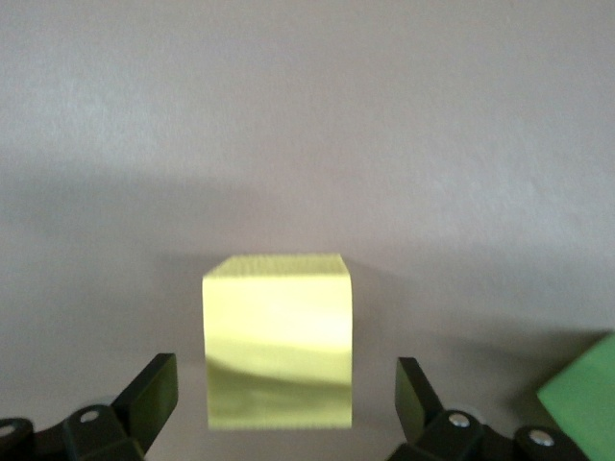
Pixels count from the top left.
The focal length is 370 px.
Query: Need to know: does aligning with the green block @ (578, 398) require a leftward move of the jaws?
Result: No.
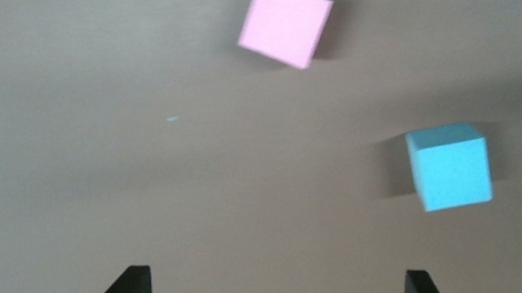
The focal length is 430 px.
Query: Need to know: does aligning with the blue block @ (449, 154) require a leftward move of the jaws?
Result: No.
